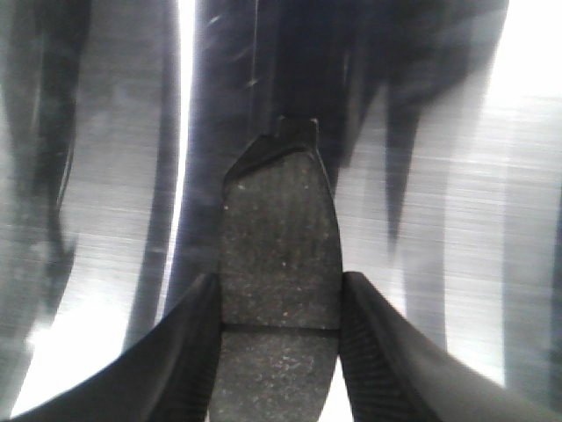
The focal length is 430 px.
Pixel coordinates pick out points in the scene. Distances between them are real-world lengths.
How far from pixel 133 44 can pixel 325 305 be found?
119 mm

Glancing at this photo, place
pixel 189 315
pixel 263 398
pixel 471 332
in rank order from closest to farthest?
pixel 189 315 < pixel 263 398 < pixel 471 332

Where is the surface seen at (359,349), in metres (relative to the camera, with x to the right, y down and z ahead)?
(0.018, 0.034, 0.096)

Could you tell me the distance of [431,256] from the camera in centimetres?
16.9

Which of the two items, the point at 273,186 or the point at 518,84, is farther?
the point at 518,84

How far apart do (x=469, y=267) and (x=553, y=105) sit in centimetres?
6.5

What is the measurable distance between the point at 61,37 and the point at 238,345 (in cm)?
13.3

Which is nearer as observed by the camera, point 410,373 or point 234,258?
point 410,373

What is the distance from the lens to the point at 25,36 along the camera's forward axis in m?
0.17

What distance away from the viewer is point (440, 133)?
15.9cm

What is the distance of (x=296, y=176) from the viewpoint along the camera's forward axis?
0.356ft

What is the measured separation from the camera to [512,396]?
0.07m

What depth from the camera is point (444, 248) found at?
168mm

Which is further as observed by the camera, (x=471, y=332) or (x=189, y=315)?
(x=471, y=332)

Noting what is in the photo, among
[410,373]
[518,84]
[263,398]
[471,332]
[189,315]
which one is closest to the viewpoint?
[410,373]

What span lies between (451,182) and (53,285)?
169 millimetres

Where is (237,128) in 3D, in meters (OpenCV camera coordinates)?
(-0.016, -0.026, 0.166)

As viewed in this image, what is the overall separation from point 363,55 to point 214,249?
9.4 centimetres

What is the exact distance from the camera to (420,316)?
175 millimetres

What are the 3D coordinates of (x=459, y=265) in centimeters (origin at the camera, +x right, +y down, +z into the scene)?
(7.0, 2.7, 16.9)

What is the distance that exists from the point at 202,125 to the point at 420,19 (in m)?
0.09

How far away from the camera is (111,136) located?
172mm

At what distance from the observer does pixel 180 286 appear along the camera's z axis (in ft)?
0.60
